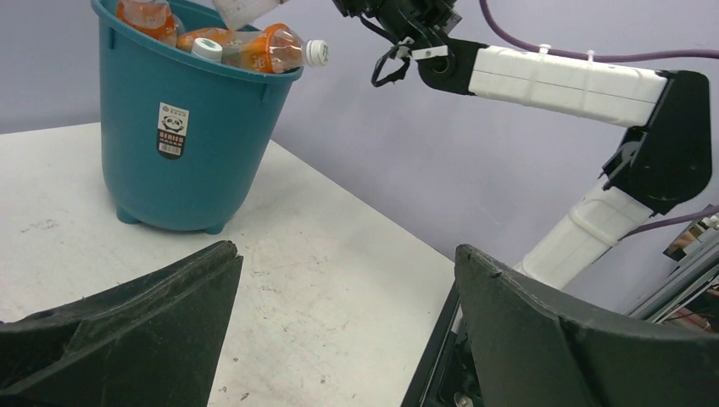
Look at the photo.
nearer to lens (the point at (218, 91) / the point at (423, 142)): The point at (218, 91)
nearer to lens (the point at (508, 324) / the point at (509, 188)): The point at (508, 324)
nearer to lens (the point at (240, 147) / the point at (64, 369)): The point at (64, 369)
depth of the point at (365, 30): 76.6 centimeters
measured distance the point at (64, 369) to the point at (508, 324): 9.5 centimeters
